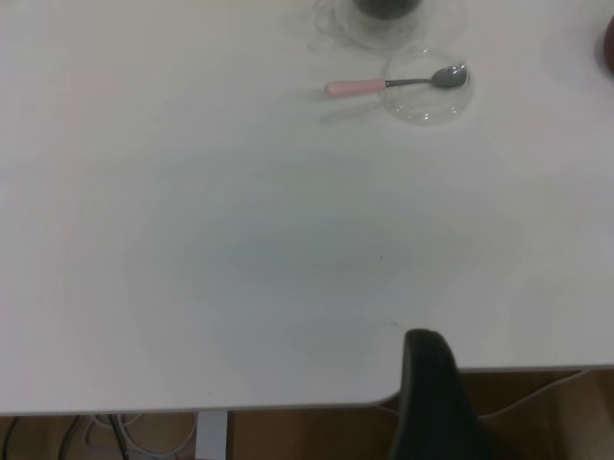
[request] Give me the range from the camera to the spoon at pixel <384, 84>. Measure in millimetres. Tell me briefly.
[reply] In this image, the depth of the spoon at pixel <384, 84> is roughly 566 mm.
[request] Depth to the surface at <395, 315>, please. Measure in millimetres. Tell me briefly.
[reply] From the viewpoint of this photo, the surface at <395, 315> is 478 mm away.
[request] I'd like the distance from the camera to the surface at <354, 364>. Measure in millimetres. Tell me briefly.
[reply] The distance between the lens and the surface at <354, 364> is 464 mm.
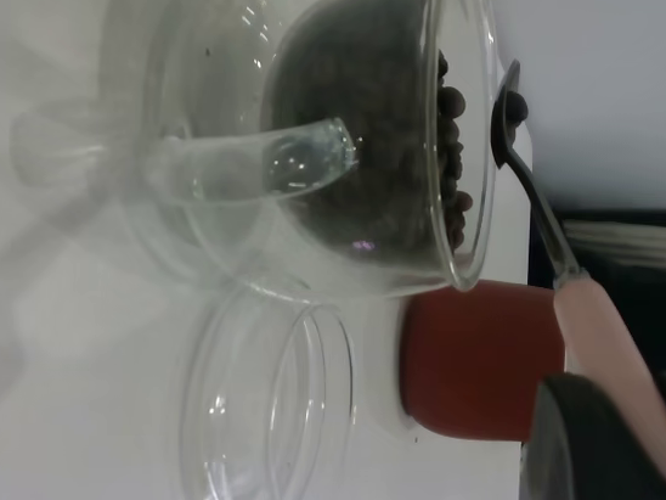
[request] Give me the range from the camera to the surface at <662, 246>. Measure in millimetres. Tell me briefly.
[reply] In this image, the depth of the surface at <662, 246> is roughly 1250 mm.
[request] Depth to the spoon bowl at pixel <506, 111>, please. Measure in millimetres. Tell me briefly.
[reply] From the viewpoint of this photo, the spoon bowl at pixel <506, 111> is 212 mm away.
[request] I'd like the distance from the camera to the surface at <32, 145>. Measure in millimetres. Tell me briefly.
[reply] The distance between the lens and the surface at <32, 145> is 166 mm.
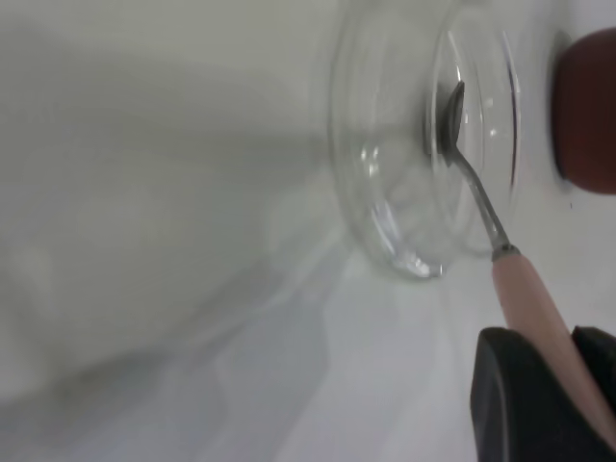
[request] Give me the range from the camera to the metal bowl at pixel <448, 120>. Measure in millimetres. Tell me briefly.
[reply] In this image, the depth of the metal bowl at pixel <448, 120> is roughly 210 mm.
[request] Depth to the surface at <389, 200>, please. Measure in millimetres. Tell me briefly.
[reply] From the viewpoint of this photo, the surface at <389, 200> is 189 mm away.
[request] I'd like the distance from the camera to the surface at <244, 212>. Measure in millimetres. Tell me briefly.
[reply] The distance between the lens and the surface at <244, 212> is 138 mm.
